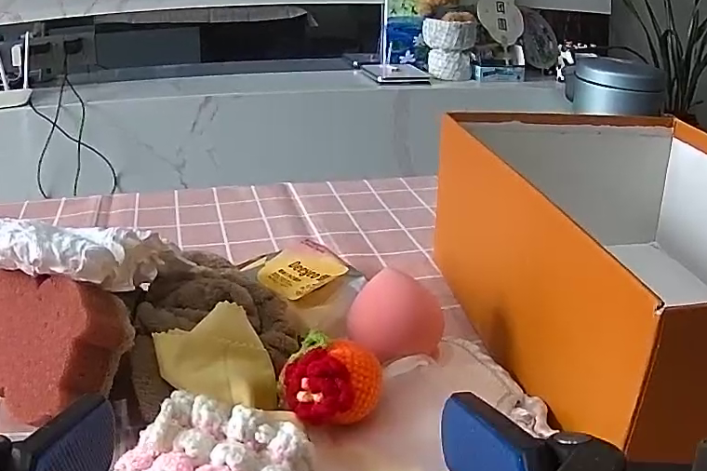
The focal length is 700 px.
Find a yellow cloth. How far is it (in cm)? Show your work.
Location: (219, 356)
Endpoints: (177, 388), (264, 347)
Size in pixels = sqrt((264 - 177)^2 + (388 - 347)^2) = 96 px
True size ≈ 4.8 cm
Depth = focal length * true size / size in pixels = 700 * 4.8 / 96 = 35.0 cm
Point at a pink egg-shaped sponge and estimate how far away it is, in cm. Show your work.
Location: (394, 318)
Endpoints: (359, 291), (437, 349)
Size in pixels = sqrt((437 - 359)^2 + (349 - 291)^2) = 97 px
True size ≈ 5.2 cm
Depth = focal length * true size / size in pixels = 700 * 5.2 / 97 = 37.5 cm
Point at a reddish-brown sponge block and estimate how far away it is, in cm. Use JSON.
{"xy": [48, 340], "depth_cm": 31.5}
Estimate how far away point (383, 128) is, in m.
1.65
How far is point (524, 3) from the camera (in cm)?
181.0
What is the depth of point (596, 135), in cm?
49.1
